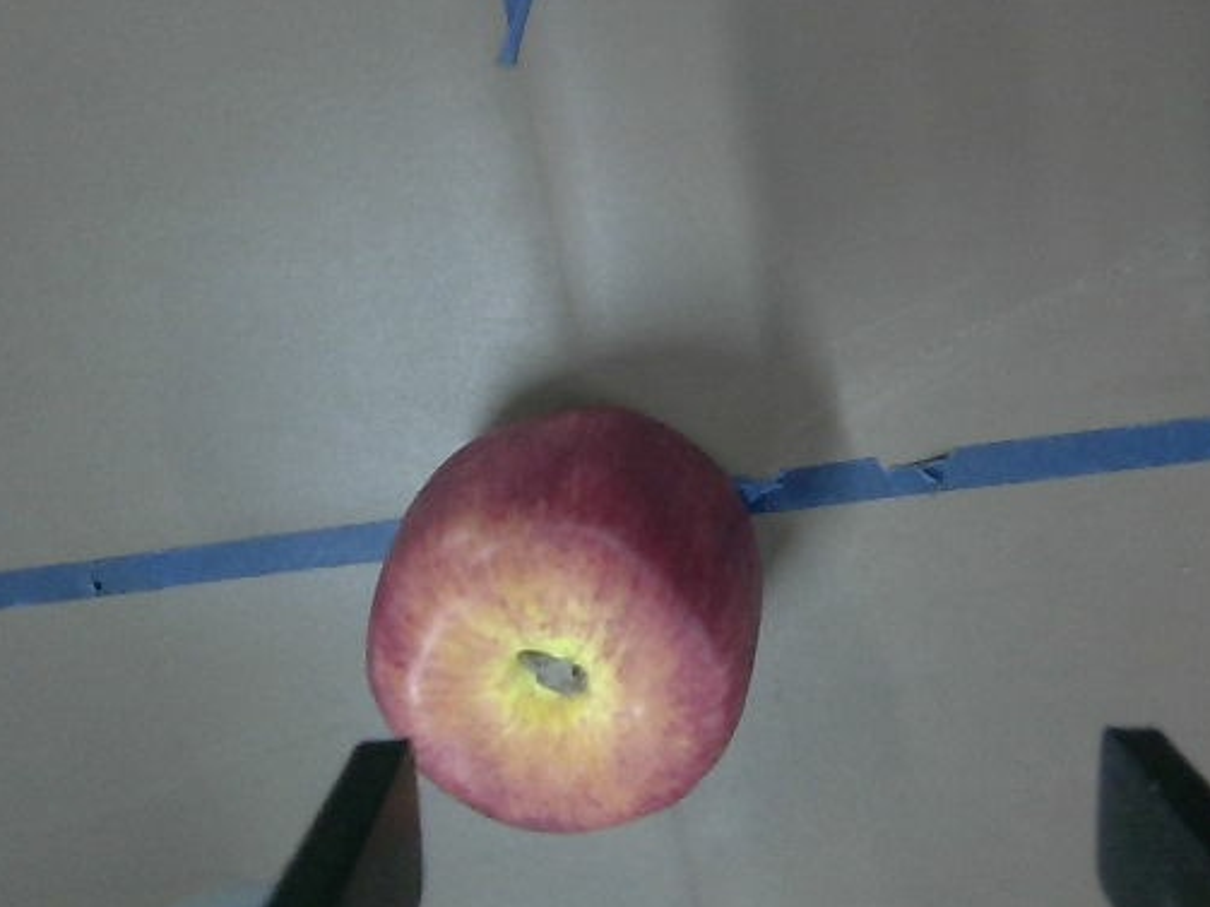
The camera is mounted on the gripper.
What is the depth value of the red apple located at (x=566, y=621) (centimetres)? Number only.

18.9

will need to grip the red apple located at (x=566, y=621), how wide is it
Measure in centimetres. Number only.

6.8

